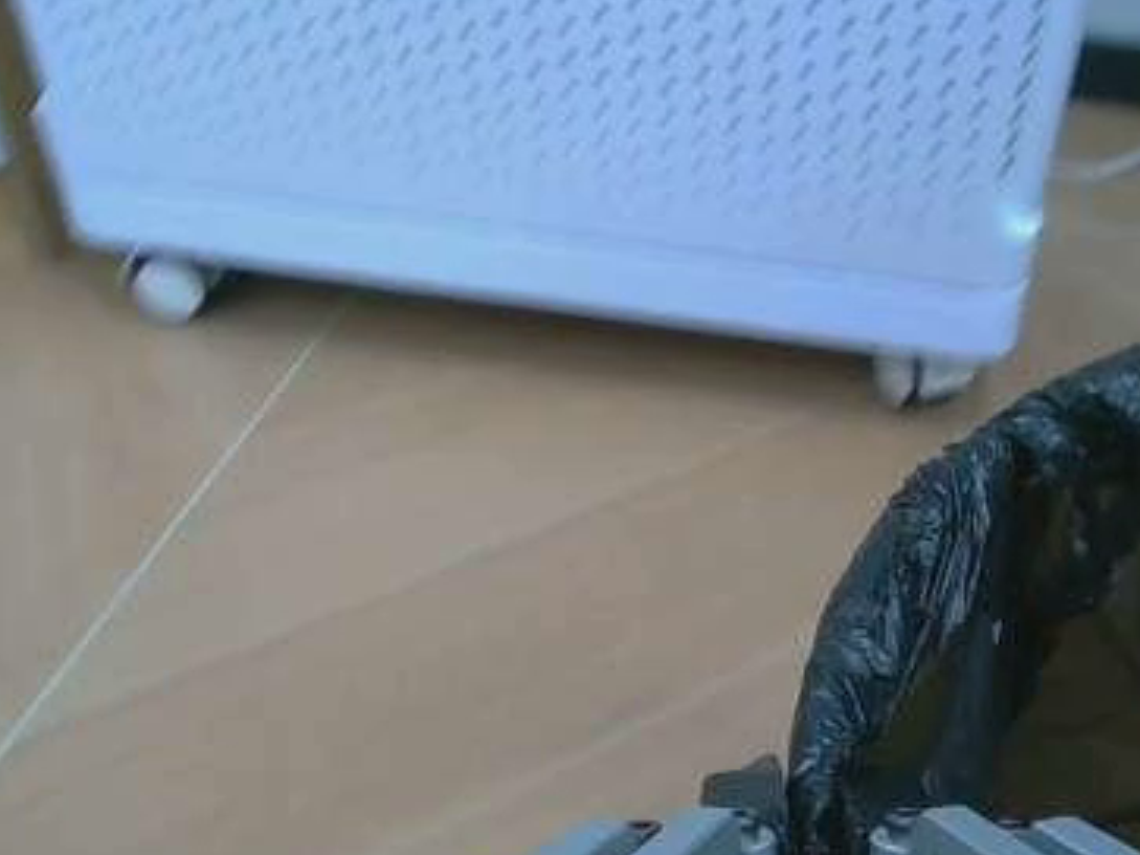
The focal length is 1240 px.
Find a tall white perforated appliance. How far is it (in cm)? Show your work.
Position in the image: (654, 29)
Edges: (36, 48), (1075, 48)
Span in pixels = 1075 − 36 = 1039 px
Physical span ≈ 54.2 cm
Distance from the camera = focal length × physical span / span in pixels = 1240 × 54.2 / 1039 = 64.7 cm
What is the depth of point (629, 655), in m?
0.59
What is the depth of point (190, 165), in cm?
68.7
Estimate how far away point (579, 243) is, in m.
0.68
